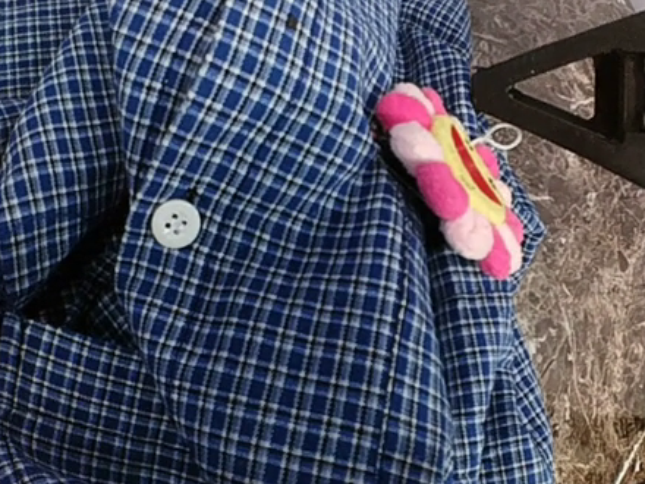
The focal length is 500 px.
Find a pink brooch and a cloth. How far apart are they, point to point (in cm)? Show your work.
Pink brooch: pixel (456, 173), depth ≈ 14.1 cm
Cloth: pixel (307, 371), depth ≈ 11.3 cm
Gap across the image ≈ 6.3 cm
Depth gap = 14.1 − 11.3 = 2.8 cm
Distance = √(gap across the image² + depth gap²) = √(6.3² + 2.8²) = 6.9 cm
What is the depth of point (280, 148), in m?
0.12
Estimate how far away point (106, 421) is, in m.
0.11
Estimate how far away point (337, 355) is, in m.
0.12
